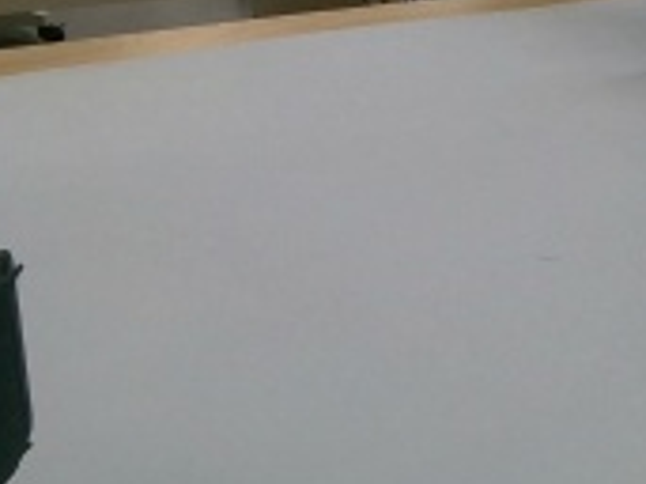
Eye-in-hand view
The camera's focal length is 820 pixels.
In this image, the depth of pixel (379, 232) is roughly 30cm.
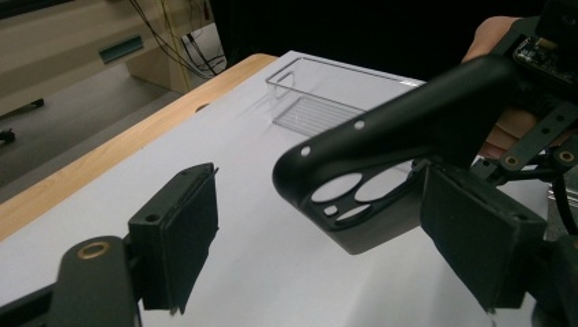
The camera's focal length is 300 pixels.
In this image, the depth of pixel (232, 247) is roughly 31cm.
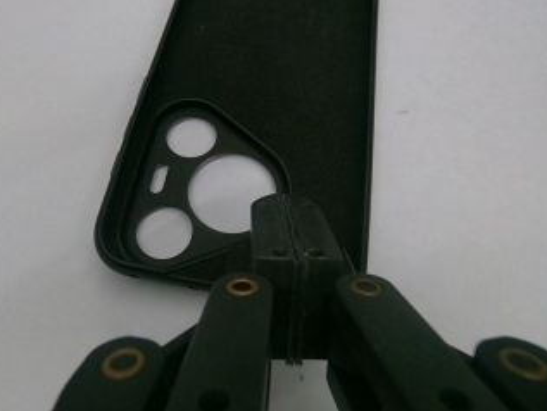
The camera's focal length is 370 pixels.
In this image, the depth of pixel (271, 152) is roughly 13cm.
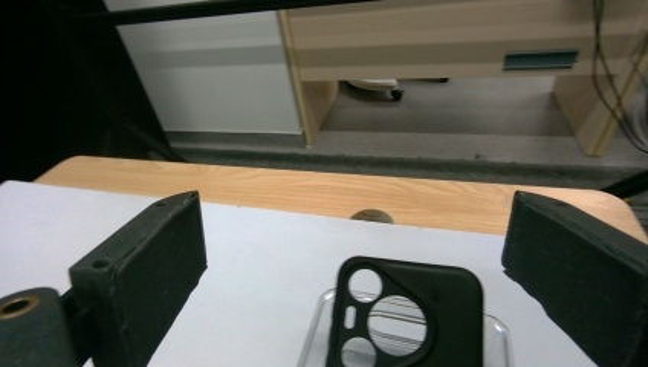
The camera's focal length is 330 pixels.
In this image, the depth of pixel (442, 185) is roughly 38cm.
